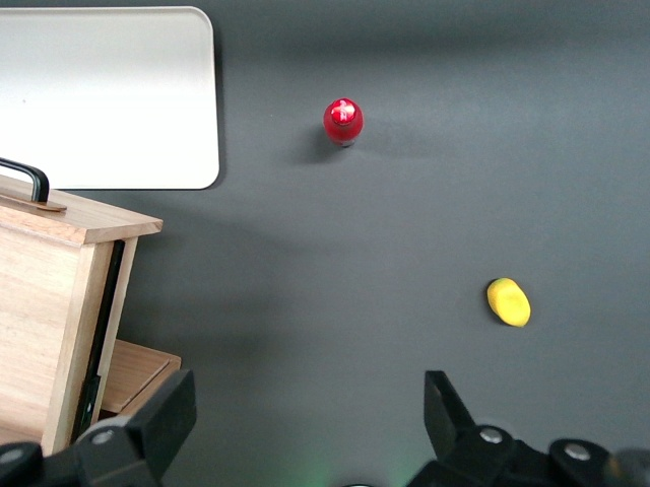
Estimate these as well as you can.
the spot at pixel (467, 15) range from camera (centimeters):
58.5
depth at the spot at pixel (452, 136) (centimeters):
61.3
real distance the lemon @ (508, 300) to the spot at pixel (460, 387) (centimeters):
18.1
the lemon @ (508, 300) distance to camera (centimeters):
61.4
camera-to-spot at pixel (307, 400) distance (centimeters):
68.8
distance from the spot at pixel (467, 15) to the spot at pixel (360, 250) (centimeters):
39.3
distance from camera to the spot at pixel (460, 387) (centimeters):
68.0
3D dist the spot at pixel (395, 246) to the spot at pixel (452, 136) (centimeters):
19.4
